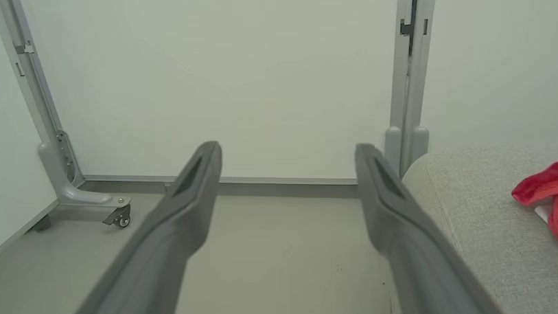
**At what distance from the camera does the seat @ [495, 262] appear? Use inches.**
Close to 12.9 in.

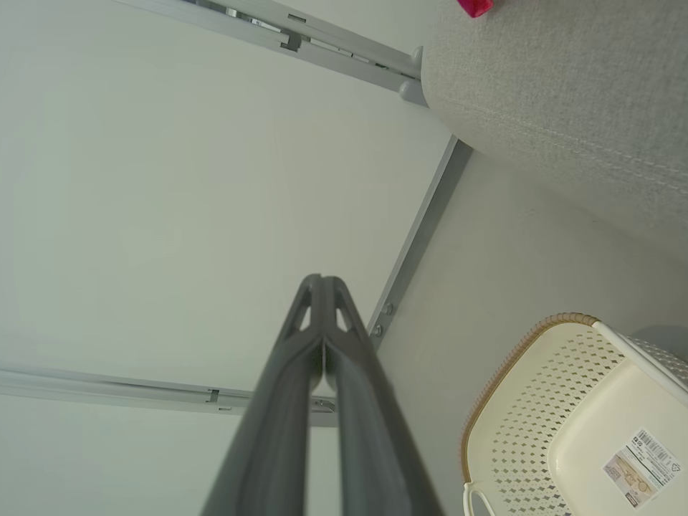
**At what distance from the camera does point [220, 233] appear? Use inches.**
Close to 33.1 in.

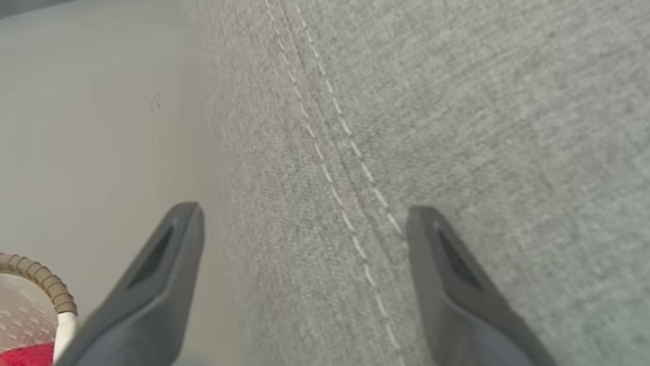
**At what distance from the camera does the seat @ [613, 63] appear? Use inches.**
Close to 3.9 in.

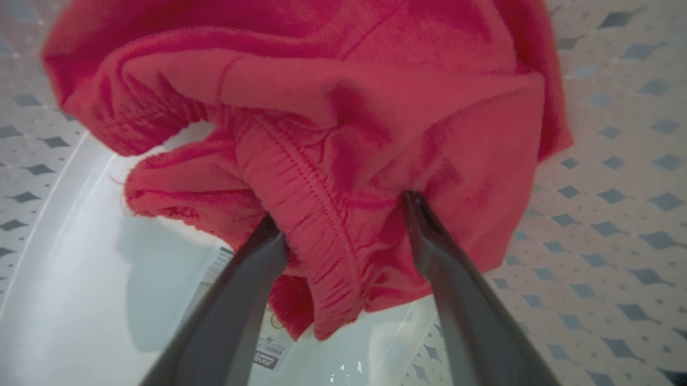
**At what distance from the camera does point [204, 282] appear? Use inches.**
Close to 5.2 in.

